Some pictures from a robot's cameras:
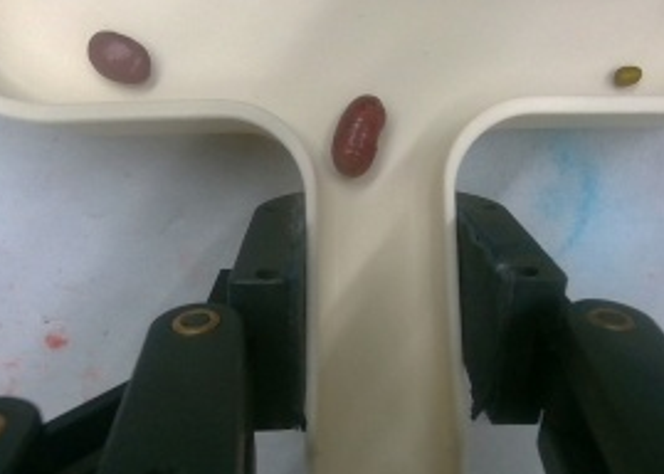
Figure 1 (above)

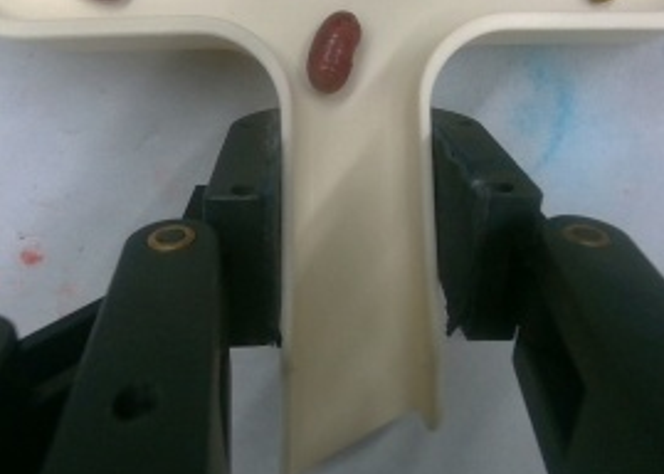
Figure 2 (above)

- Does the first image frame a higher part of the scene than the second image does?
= yes
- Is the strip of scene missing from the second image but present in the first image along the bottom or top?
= top
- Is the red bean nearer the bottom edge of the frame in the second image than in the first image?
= no
